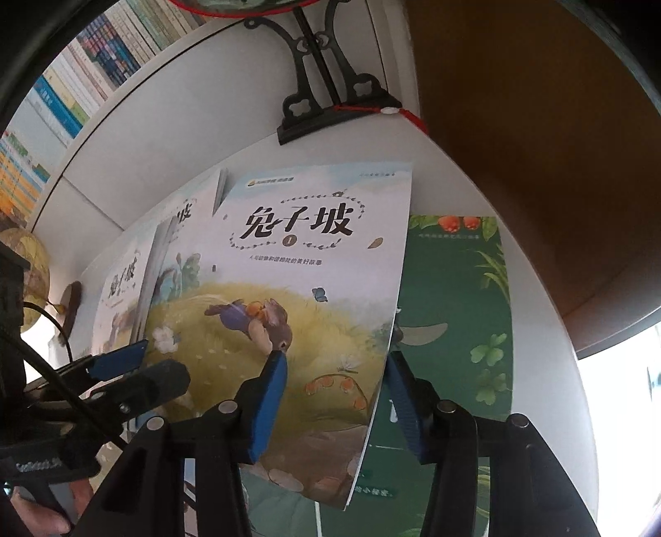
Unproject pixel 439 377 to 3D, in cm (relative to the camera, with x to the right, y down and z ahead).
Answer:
(5.3, 4.3, 11.5)

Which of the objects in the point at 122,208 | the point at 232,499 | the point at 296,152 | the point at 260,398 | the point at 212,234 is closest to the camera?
the point at 232,499

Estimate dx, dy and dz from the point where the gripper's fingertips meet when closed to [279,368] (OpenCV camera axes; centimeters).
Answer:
(-2.5, -0.3, -2.3)

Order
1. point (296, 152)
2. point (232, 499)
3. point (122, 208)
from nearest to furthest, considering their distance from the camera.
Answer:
point (232, 499) < point (296, 152) < point (122, 208)

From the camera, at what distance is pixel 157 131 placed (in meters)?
0.220

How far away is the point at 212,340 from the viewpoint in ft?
0.463

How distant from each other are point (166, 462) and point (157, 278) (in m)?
0.205

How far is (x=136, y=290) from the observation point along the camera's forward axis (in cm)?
18.8

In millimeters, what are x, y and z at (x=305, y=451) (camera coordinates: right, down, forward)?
(-14, 76, 104)

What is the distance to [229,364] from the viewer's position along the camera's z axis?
132 mm

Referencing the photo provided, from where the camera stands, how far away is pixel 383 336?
0.123 metres

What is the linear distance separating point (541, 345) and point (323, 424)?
0.439ft

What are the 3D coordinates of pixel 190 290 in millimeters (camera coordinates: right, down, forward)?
(-108, -2, 170)

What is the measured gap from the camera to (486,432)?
0.063 meters

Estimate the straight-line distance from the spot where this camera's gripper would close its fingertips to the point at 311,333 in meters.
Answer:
0.020

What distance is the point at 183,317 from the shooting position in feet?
0.514

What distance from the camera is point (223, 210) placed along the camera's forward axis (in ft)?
0.674

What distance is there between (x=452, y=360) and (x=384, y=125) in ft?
0.802

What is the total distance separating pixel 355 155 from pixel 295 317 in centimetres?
16.9

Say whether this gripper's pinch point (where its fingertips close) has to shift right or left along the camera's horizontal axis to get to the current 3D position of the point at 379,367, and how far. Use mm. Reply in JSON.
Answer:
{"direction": "right", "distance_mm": 21}

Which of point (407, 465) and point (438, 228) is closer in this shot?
point (407, 465)

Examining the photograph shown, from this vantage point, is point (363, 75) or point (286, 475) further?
point (363, 75)

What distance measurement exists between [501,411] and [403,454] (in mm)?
54

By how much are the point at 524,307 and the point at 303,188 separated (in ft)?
0.590

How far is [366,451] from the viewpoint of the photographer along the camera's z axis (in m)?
0.109

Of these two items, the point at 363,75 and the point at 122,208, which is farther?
the point at 122,208

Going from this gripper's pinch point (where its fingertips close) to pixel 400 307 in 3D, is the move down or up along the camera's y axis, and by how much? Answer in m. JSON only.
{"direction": "up", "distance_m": 0.028}
